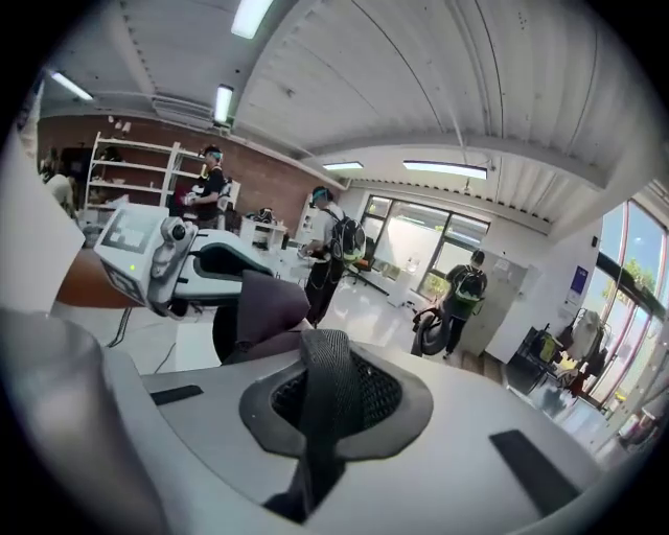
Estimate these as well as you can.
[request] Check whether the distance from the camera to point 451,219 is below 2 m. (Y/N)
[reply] N
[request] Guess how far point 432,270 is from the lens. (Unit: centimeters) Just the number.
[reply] 354.7
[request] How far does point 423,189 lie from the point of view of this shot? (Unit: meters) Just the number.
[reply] 3.367
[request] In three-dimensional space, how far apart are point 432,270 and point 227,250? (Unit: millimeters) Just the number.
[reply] 4121
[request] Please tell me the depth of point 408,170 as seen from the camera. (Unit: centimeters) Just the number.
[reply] 292.9
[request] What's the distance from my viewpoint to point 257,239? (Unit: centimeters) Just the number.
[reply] 391.2
